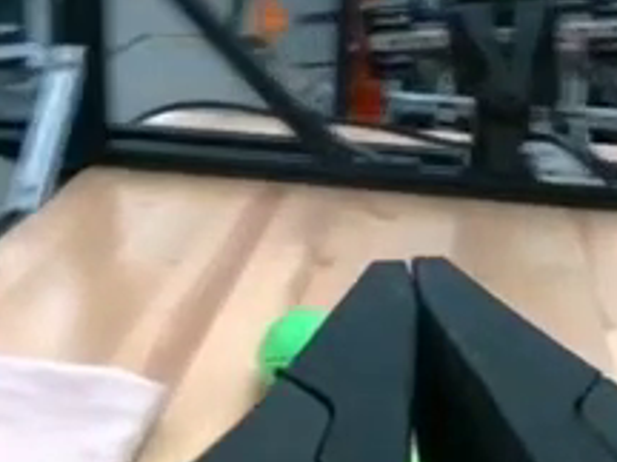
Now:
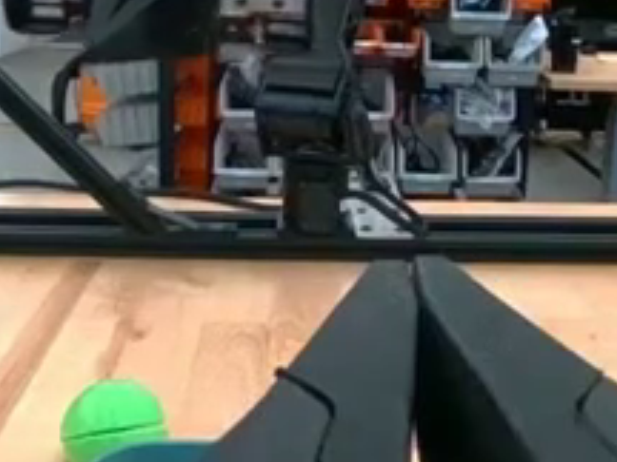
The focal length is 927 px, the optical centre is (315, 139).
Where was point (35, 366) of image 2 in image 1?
[230, 286]
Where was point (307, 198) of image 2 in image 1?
[495, 140]
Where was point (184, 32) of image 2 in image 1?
moved
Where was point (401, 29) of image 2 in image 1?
out of view
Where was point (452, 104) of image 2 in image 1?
out of view
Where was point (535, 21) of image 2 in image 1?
out of view
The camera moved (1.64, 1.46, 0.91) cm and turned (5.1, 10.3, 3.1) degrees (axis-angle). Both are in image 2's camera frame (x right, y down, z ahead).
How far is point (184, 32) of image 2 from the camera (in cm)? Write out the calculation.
Match in image 1: it moved, so can't triangulate
Estimated depth: about 49.6 cm
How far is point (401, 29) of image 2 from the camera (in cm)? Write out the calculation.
Match in image 1: out of view, so can't triangulate
Estimated depth: about 231.2 cm
